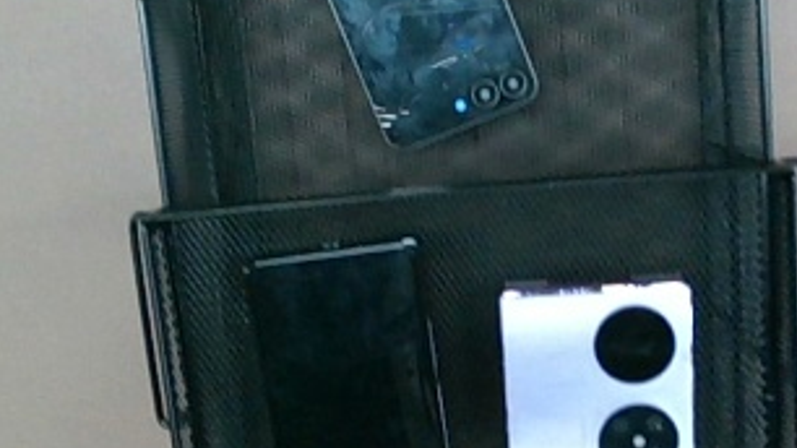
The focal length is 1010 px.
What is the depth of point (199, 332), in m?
0.42
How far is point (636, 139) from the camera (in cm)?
52.2
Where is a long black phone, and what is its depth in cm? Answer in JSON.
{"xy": [345, 352], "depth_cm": 40.3}
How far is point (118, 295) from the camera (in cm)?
54.2
